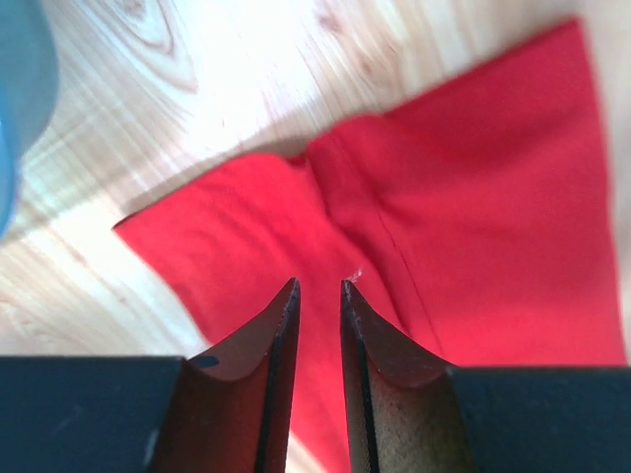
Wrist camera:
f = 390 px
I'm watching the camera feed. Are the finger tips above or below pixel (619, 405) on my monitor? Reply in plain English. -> In the image, the finger tips are above pixel (619, 405).
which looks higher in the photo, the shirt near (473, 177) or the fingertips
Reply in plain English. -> The shirt near (473, 177) is higher in the photo.
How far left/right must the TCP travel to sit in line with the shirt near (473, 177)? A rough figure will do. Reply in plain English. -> It's 3 inches to the right.
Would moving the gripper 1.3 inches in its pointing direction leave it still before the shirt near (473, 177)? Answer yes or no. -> yes
